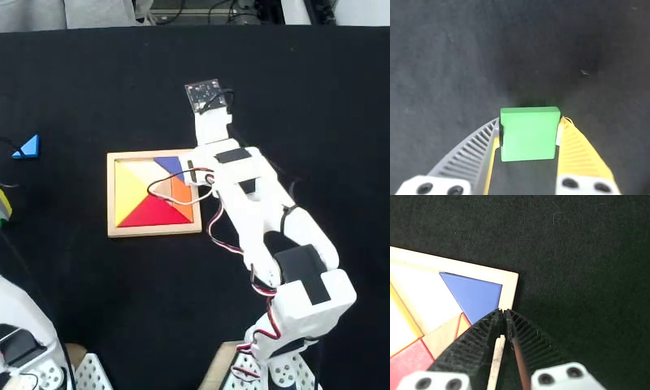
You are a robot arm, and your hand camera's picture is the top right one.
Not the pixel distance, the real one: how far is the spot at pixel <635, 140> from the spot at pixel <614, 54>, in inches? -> The vector from the spot at pixel <635, 140> to the spot at pixel <614, 54> has a length of 3.7 in.
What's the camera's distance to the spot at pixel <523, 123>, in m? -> The camera sees the spot at pixel <523, 123> at a depth of 0.116 m.
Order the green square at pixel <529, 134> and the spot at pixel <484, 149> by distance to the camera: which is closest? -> Between the green square at pixel <529, 134> and the spot at pixel <484, 149>, the lens is nearest to the spot at pixel <484, 149>.
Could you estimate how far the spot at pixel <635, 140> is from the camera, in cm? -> The depth of the spot at pixel <635, 140> is 17.0 cm.
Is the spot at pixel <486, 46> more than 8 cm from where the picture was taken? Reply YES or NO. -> YES
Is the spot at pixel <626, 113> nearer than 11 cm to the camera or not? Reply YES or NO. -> NO
